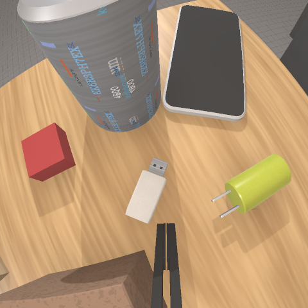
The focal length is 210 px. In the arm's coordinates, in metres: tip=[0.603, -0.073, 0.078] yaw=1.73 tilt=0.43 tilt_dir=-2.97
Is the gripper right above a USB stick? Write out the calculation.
USB stick: at (148, 192)
Where the gripper would land: (165, 227)
Offset right in the picture ~ -0.013 m
Offset up in the picture ~ 0.025 m
Picture right, in the arm's axes = (cos(yaw), sin(yaw)) = (cos(1.73), sin(1.73)) = (-0.159, 0.987)
Picture up, in the arm's axes = (-sin(yaw), cos(yaw)) = (-0.987, -0.159)
Move = offset right * picture right + offset up * picture up = -0.013 * (-0.159, 0.987) + 0.025 * (-0.987, -0.159) = (-0.023, -0.017) m
Goal = tip + move = (0.603, -0.073) + (-0.023, -0.017) = (0.580, -0.090) m
Length of the move = sqrt((-0.023)**2 + (-0.017)**2) = 0.029 m
Lined up (within 0.02 m)? 0.029 >= 0.02, so no
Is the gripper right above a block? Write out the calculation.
Block: at (47, 153)
Where the gripper would land: (165, 227)
Offset right in the picture ~ -0.090 m
Offset up in the picture ~ 0.052 m
Picture right, in the arm's axes = (cos(yaw), sin(yaw)) = (cos(1.73), sin(1.73)) = (-0.159, 0.987)
Picture up, in the arm's axes = (-sin(yaw), cos(yaw)) = (-0.987, -0.159)
Move = offset right * picture right + offset up * picture up = -0.090 * (-0.159, 0.987) + 0.052 * (-0.987, -0.159) = (-0.037, -0.097) m
Goal = tip + move = (0.603, -0.073) + (-0.037, -0.097) = (0.566, -0.170) m
Length of the move = sqrt((-0.037)**2 + (-0.097)**2) = 0.104 m
Lined up (within 0.02 m)? 0.104 >= 0.02, so no
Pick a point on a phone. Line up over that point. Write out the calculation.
Phone: at (206, 65)
Where the gripper would land: (165, 227)
Offset right in the picture ~ 0.038 m
Offset up in the picture ~ 0.138 m
Picture right, in the arm's axes = (cos(yaw), sin(yaw)) = (cos(1.73), sin(1.73)) = (-0.159, 0.987)
Picture up, in the arm's axes = (-sin(yaw), cos(yaw)) = (-0.987, -0.159)
Move = offset right * picture right + offset up * picture up = 0.038 * (-0.159, 0.987) + 0.138 * (-0.987, -0.159) = (-0.142, 0.016) m
Goal = tip + move = (0.603, -0.073) + (-0.142, 0.016) = (0.461, -0.057) m
Length of the move = sqrt((-0.142)**2 + 0.016**2) = 0.143 m
Lined up before the move (within 0.02 m)? 0.143 >= 0.02, so no
